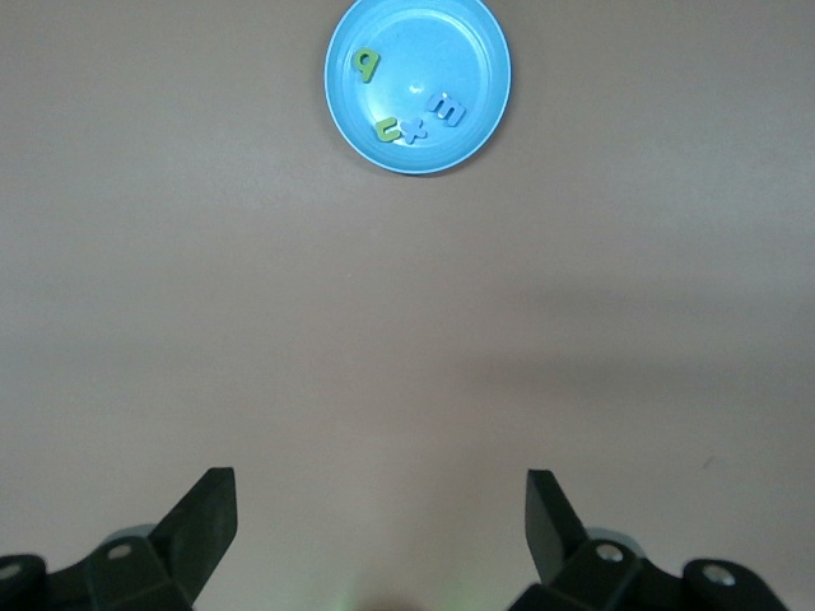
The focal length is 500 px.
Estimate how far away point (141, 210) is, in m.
0.59
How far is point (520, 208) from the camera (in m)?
0.57
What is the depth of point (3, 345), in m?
0.63
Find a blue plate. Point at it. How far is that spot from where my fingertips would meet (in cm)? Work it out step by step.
Where the fingertips would meet: at (380, 497), depth ~ 16.4 cm
Blue plate: at (420, 43), depth ~ 53.8 cm
Ahead = object depth - fingertip depth = 53.8 - 16.4 = 37.4 cm
Right of the fingertips ~ 2.1 cm
Down from the fingertips ~ -35.5 cm
Distance = sqrt(ahead**2 + right**2 + down**2) = sqrt(37.4**2 + 2.1**2 + (-35.5)**2) = 51.6 cm
